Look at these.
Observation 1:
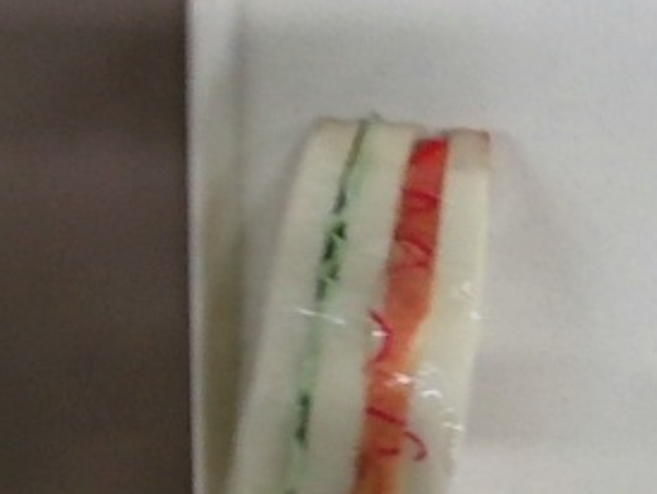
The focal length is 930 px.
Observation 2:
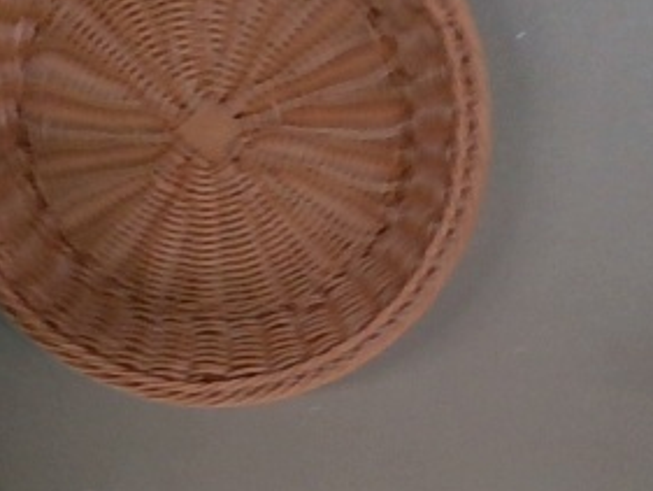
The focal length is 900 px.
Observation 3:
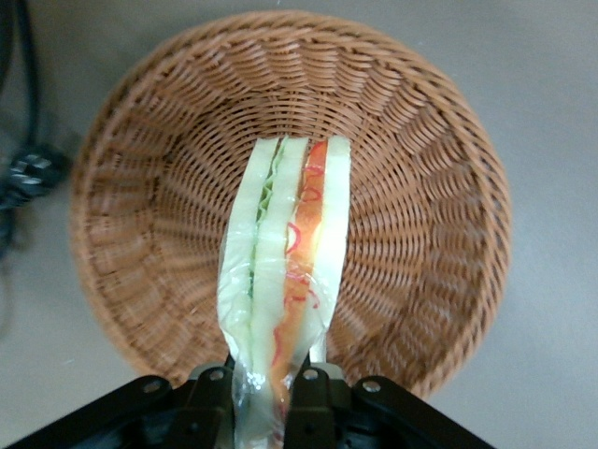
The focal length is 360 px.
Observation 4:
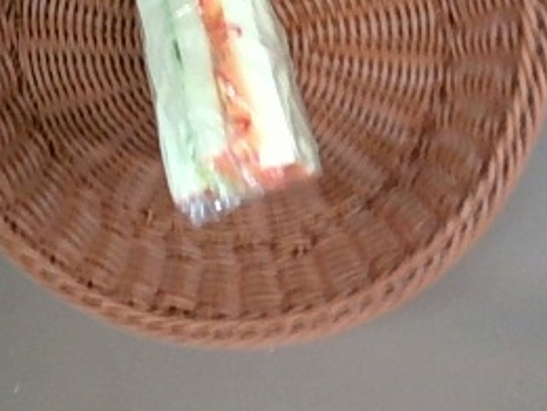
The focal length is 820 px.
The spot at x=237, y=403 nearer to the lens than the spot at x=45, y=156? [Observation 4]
No
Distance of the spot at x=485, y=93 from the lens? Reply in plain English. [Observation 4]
The picture puts the spot at x=485, y=93 at a depth of 38.1 centimetres.
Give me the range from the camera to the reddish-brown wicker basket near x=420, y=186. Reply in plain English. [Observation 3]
The depth of the reddish-brown wicker basket near x=420, y=186 is 26.2 centimetres.
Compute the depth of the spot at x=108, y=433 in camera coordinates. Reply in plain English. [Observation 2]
The z-distance from the camera to the spot at x=108, y=433 is 56.7 centimetres.
